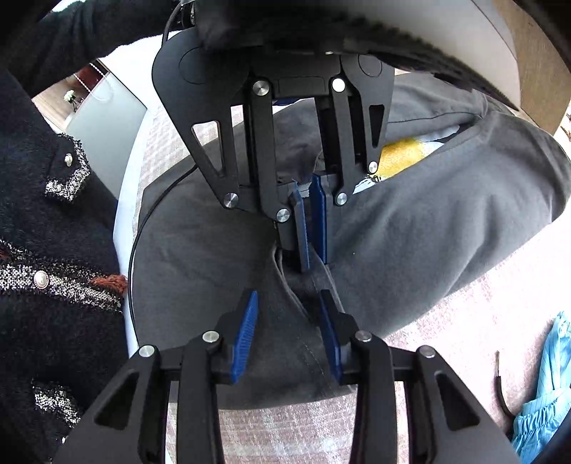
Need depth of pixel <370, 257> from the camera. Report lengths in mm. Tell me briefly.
Along the camera's viewing axis, pixel <370, 257> is 145mm out.
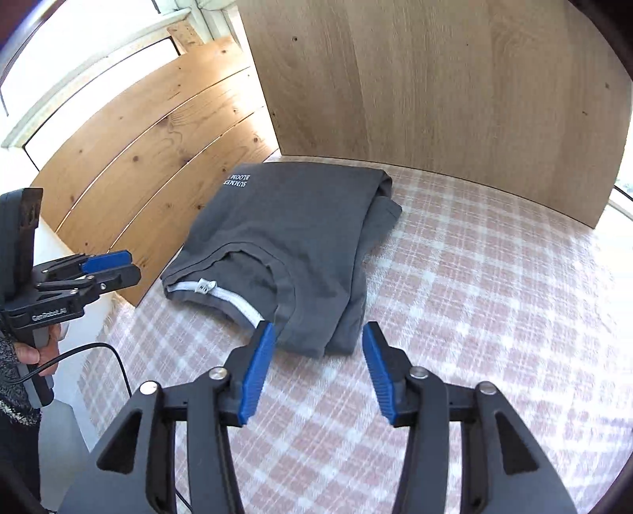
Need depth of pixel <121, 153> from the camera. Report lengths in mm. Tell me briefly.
Along the camera's viewing axis, pixel <121, 153> is 244mm out.
